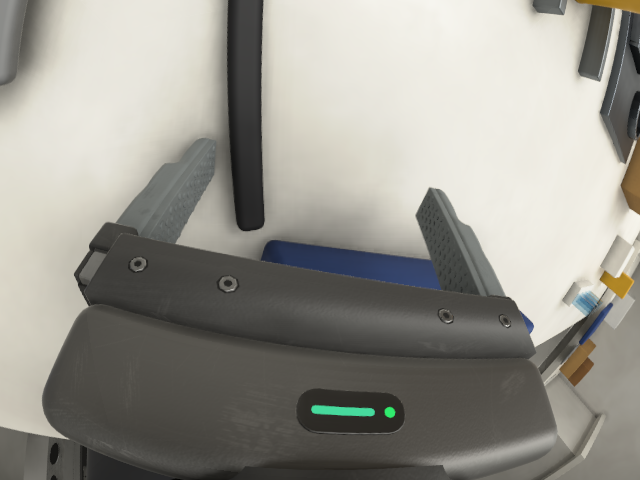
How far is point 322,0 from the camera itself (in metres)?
0.120

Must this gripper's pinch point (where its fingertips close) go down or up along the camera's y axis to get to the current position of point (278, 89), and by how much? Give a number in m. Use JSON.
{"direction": "up", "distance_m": 0.045}

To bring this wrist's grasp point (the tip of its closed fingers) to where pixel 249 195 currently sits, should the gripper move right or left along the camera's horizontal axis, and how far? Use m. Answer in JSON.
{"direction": "left", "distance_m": 0.038}

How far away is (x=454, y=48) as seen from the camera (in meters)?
0.157

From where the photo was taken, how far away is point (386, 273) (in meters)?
0.196

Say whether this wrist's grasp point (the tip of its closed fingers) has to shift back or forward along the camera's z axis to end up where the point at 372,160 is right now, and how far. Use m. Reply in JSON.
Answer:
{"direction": "forward", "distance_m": 0.033}

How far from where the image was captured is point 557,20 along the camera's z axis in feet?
0.545

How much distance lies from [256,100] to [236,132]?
0.018 metres

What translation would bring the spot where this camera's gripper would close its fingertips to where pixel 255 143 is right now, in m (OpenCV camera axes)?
(-0.033, -0.015, -0.011)

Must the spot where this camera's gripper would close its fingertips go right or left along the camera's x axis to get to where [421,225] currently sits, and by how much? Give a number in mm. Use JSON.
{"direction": "right", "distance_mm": 51}

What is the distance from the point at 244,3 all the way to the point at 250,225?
0.112 meters

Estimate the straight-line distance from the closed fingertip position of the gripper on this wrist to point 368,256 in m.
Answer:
0.081

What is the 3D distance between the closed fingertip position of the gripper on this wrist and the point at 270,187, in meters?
0.035

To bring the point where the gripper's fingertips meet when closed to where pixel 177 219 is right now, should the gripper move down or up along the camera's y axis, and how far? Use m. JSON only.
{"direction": "down", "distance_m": 0.024}

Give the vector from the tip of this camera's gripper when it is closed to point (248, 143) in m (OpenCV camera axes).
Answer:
(-0.036, -0.015, -0.013)

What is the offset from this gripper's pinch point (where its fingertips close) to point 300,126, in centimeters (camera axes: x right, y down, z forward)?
(-1.2, -3.0, 0.5)

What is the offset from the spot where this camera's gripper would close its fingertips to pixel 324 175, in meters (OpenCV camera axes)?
(0.001, -0.007, 0.026)

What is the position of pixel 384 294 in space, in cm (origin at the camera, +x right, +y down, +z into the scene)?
(1.5, 1.3, 6.8)

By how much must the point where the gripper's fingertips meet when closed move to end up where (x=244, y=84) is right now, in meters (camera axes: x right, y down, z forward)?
(-0.035, -0.039, -0.029)
